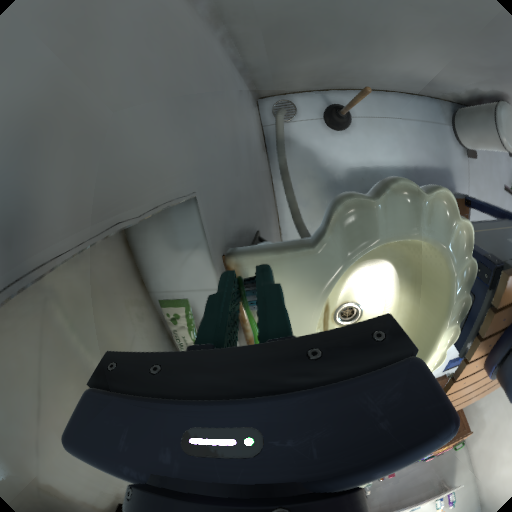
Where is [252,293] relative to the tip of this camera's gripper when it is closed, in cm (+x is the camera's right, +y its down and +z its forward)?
(0.3, 0.9, -0.5)

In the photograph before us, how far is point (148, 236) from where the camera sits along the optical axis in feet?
0.707

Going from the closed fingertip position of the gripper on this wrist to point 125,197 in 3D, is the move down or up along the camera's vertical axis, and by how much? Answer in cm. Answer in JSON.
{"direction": "up", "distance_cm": 5.0}

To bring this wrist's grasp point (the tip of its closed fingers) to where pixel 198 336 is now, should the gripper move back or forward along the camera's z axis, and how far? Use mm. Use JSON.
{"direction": "back", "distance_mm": 63}

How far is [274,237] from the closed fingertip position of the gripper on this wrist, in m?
0.650

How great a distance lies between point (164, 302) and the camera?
25.0 centimetres

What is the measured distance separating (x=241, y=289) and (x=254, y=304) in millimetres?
16

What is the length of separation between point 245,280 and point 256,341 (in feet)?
0.184

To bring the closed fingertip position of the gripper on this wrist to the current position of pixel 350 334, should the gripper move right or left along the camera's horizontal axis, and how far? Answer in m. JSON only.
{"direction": "right", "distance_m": 0.035}

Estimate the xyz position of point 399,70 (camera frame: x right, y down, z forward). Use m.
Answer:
(0.529, -0.684, 0.433)

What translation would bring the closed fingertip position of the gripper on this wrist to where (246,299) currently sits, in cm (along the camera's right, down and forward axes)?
(-0.1, 1.4, -0.4)

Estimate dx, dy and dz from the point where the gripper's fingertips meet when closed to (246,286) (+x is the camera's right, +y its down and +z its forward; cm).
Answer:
(-0.1, 0.4, -0.5)

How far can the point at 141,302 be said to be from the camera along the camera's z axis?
235mm

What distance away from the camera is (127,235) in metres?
0.220

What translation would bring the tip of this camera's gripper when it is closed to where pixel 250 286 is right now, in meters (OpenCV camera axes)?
(0.002, 0.004, -0.005)

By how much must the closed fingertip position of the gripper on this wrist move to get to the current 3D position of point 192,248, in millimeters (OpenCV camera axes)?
(-60, -25, 62)

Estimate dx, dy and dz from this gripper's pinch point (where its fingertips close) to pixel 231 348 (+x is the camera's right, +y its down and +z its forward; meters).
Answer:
(-0.002, 0.013, -0.089)

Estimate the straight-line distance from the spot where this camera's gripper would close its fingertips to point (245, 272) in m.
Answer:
0.098

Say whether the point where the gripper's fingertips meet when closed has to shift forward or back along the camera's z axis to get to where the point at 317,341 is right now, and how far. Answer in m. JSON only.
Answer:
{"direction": "back", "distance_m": 0.093}
